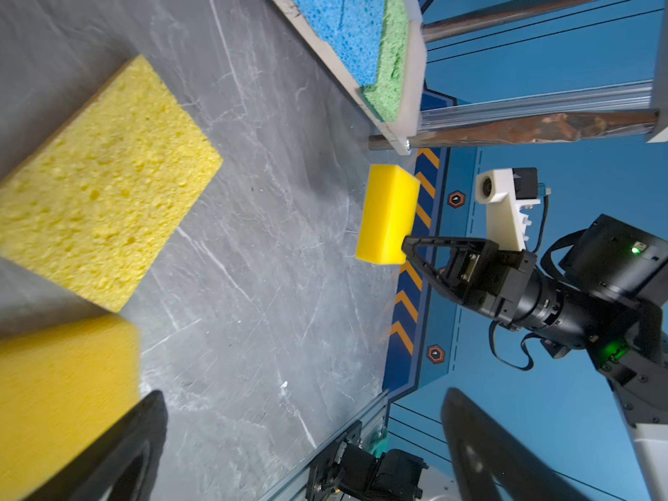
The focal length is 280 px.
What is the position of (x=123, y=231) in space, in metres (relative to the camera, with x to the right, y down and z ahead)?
(-0.124, -0.010, 0.152)

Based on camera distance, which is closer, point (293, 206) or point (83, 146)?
point (83, 146)

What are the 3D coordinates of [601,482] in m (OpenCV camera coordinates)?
(0.523, 0.428, 0.625)

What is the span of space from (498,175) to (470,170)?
560 mm

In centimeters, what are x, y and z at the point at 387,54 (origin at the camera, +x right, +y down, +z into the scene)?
(5.4, -19.2, 29.8)

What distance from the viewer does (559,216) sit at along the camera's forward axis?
2.326 feet

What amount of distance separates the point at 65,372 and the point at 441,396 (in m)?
0.803

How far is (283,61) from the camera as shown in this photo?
0.910ft

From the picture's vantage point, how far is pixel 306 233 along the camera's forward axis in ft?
1.151

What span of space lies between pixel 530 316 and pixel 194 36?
37.5 cm

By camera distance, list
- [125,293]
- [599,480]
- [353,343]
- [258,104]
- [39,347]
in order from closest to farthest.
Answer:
[39,347] → [125,293] → [258,104] → [353,343] → [599,480]

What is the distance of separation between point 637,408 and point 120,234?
433 mm

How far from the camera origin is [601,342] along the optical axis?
30.1 cm

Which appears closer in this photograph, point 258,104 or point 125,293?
point 125,293

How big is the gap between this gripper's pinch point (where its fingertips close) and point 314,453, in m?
0.433

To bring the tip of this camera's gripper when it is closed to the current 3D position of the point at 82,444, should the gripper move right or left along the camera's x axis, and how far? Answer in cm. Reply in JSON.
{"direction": "left", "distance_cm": 12.4}

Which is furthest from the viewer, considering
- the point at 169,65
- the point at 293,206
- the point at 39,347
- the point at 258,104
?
the point at 293,206

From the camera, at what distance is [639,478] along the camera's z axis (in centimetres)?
60.8

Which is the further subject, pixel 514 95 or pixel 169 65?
pixel 514 95

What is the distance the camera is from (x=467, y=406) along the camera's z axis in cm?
8.8

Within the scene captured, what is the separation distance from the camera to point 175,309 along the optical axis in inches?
8.02

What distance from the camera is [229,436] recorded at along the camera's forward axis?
27.3 cm

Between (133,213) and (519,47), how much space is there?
760 millimetres

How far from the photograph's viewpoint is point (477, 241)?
298mm

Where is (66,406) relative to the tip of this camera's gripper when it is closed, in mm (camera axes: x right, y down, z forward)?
(-125, 25, 35)

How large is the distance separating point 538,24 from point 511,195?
464mm

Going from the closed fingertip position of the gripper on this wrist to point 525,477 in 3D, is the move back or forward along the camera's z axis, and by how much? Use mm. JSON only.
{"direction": "back", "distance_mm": 27}
